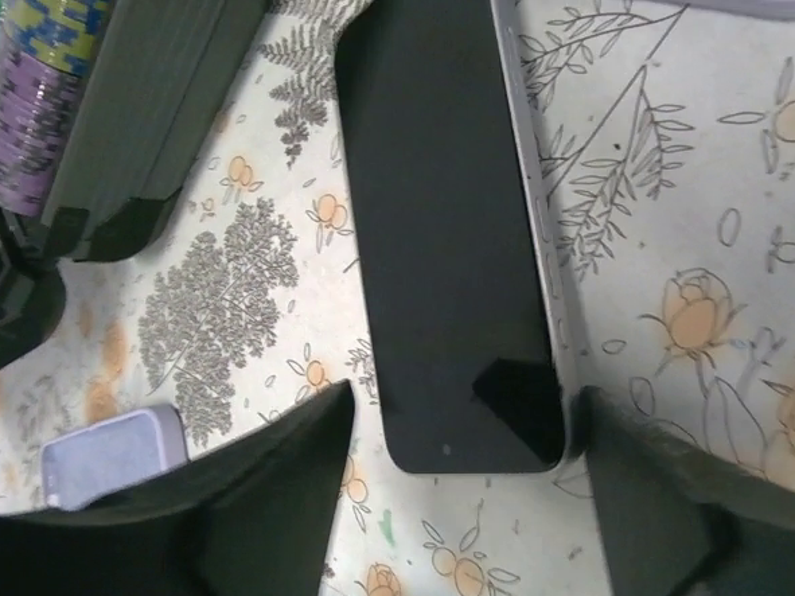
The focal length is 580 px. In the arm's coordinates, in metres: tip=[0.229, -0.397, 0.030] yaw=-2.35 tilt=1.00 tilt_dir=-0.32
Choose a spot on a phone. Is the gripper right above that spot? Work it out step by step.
Phone: pixel (468, 326)
Where the gripper would land: (484, 394)
Gap right in the picture ~ -0.006 m
Gap up in the picture ~ 0.018 m
Picture right, in the arm's axes = (cos(yaw), sin(yaw)) = (cos(-2.35), sin(-2.35)) = (-0.703, -0.711)
Picture up, in the arm's axes = (-sin(yaw), cos(yaw)) = (0.711, -0.703)
Move = gap right * picture right + gap up * picture up = -0.006 * (-0.703, -0.711) + 0.018 * (0.711, -0.703) = (0.017, -0.008) m
Goal = tip + move = (0.229, -0.397) + (0.017, -0.008) = (0.246, -0.405) m
Distance to move = sqrt(0.017**2 + (-0.008)**2) = 0.019 m
Lined up (within 0.02 m)? 0.019 < 0.02, so yes
